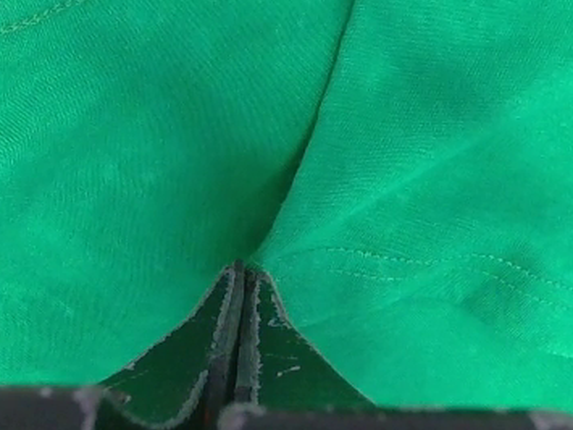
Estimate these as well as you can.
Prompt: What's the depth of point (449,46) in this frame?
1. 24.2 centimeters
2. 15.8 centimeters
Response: 2. 15.8 centimeters

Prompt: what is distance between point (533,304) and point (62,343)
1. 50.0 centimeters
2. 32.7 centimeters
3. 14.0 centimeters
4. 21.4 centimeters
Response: 3. 14.0 centimeters

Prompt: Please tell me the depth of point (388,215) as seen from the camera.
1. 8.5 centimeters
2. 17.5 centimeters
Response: 2. 17.5 centimeters

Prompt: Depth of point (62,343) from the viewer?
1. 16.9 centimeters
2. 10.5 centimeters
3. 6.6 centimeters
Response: 1. 16.9 centimeters

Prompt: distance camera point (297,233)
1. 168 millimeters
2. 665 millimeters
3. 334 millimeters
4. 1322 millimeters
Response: 1. 168 millimeters

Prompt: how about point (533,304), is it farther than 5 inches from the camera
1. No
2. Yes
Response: 2. Yes

